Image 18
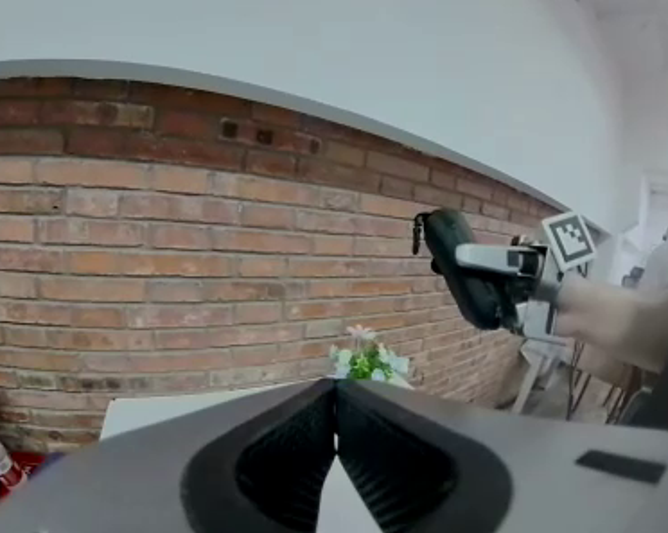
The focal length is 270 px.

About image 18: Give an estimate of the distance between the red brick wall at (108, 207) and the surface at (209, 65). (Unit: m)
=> 0.334 meters
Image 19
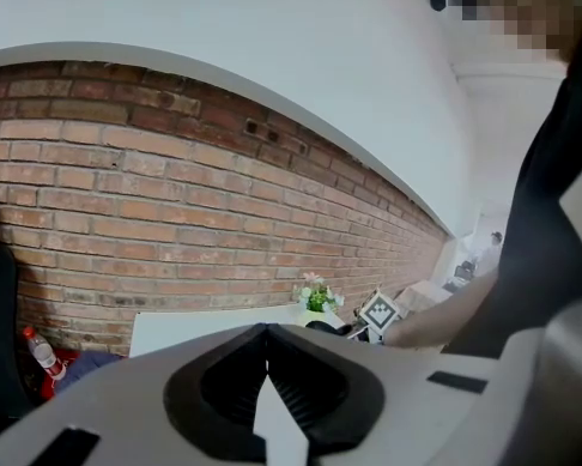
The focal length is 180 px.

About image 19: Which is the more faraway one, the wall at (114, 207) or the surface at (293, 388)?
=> the wall at (114, 207)
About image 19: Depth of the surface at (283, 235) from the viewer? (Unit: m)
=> 0.669 meters
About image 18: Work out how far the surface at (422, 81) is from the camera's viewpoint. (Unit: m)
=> 0.529 meters
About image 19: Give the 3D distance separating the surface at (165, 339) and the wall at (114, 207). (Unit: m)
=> 0.395 meters
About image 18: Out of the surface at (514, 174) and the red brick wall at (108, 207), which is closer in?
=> the red brick wall at (108, 207)
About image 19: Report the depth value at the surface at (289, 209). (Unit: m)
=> 0.649 meters
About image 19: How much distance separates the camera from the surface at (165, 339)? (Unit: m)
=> 0.391 meters
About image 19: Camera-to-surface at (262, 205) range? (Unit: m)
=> 0.584 meters
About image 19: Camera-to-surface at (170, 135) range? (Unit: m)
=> 0.371 meters
